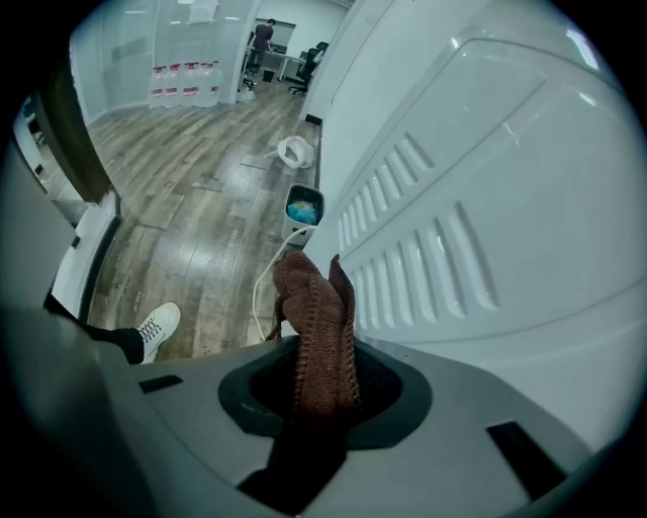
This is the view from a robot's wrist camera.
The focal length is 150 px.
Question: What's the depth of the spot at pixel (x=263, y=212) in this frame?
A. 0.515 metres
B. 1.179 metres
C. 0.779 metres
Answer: C. 0.779 metres

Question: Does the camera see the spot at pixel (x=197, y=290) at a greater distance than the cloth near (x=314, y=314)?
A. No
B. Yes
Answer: B. Yes

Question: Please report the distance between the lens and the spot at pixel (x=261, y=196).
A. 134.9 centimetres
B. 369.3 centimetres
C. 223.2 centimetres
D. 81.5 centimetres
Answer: D. 81.5 centimetres

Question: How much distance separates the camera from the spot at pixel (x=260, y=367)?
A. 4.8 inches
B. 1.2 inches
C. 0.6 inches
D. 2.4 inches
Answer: D. 2.4 inches

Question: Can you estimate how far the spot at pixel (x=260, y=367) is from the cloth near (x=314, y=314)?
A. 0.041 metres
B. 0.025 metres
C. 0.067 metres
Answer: A. 0.041 metres

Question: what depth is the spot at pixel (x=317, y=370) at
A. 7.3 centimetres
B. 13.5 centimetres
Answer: A. 7.3 centimetres

